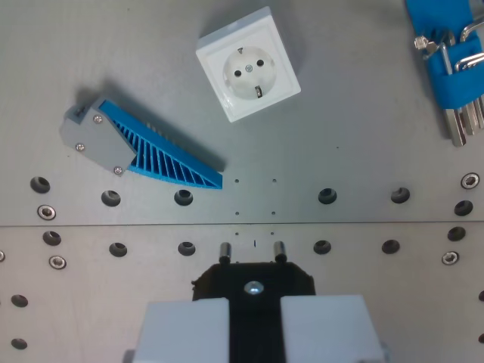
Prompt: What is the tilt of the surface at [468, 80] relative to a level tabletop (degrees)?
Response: 8 deg.

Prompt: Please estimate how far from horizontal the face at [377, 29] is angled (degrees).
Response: 0 deg.

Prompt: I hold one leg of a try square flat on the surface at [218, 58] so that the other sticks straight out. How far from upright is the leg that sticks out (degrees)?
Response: 5 deg.

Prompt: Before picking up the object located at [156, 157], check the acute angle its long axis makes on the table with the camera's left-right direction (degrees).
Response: 37 deg.

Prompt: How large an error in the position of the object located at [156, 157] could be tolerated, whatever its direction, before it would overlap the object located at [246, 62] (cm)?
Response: 6.0 cm.

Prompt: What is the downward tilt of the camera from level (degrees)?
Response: 62 deg.

